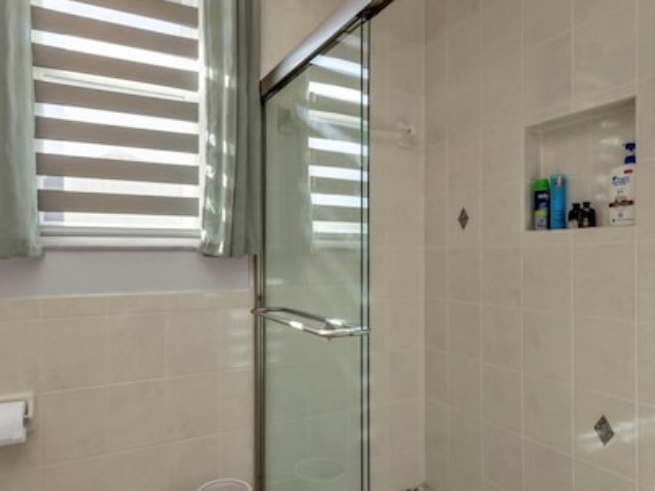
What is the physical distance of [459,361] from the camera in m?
2.05

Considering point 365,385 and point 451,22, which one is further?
point 451,22

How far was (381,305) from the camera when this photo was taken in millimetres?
2139

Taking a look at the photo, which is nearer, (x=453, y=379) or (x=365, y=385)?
(x=365, y=385)

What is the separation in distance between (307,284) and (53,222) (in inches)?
34.4

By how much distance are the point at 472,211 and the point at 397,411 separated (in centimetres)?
98

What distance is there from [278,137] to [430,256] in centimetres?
94

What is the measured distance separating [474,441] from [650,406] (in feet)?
2.49

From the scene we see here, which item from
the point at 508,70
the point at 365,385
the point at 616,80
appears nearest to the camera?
the point at 365,385

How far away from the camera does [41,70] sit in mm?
1517

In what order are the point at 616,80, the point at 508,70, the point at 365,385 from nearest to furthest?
the point at 365,385 → the point at 616,80 → the point at 508,70

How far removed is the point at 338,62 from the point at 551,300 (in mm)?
1110

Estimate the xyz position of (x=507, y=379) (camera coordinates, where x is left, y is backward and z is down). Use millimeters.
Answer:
(-703, -1846, 531)

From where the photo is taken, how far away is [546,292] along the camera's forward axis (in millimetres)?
1715

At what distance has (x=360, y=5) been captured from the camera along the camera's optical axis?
119 cm

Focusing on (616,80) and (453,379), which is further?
(453,379)

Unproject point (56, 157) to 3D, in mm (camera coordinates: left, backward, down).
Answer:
(904, -1529, -291)

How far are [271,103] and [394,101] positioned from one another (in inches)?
26.8

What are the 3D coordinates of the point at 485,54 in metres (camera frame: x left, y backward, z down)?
(-0.64, -1.97, -0.78)

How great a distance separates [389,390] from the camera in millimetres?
2146

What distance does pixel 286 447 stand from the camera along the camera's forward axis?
163 centimetres

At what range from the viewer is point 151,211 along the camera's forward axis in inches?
65.8

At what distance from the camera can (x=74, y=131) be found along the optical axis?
1.55m
